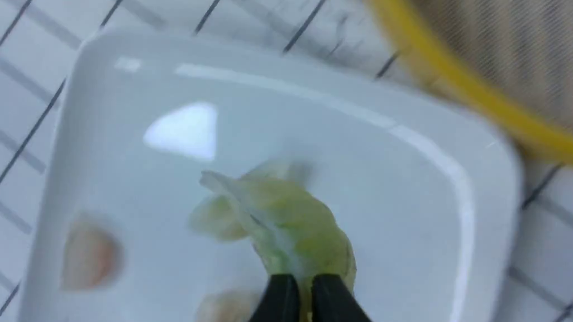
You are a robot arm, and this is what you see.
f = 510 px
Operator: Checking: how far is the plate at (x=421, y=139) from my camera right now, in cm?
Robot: 24.5 cm
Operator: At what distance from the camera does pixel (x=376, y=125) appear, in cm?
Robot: 25.0 cm
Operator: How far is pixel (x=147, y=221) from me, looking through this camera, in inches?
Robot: 11.0 in
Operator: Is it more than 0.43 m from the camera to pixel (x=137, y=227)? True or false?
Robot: false
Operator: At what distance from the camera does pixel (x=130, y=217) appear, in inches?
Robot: 11.0 in
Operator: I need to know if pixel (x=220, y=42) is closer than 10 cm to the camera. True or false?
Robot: false
